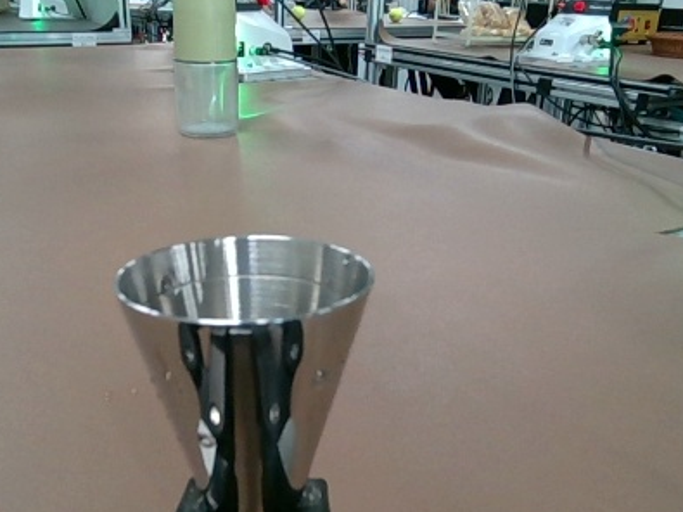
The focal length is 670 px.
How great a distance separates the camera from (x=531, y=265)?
437mm

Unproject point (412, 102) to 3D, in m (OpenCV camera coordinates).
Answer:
(0.104, -0.227, 1.010)

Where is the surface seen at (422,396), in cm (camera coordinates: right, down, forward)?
(3.5, 6.1, 29.2)

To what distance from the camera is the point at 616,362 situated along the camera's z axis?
0.328 m

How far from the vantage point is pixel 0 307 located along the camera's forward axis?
351 millimetres

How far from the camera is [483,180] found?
0.623 metres

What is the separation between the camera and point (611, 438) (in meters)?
0.271

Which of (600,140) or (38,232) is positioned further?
(600,140)

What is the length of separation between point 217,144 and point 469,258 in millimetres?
372

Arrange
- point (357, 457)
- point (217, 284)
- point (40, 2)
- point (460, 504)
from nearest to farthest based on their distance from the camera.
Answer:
point (217, 284), point (460, 504), point (357, 457), point (40, 2)

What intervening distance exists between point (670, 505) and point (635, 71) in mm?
1529

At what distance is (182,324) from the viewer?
3.83 inches

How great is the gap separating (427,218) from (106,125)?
1.551 ft

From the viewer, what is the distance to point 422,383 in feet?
0.992

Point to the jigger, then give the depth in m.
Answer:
[242,338], 0.097 m

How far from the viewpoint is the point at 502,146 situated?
0.742 m

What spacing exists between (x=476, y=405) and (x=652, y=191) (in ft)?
1.343

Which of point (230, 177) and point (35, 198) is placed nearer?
point (35, 198)
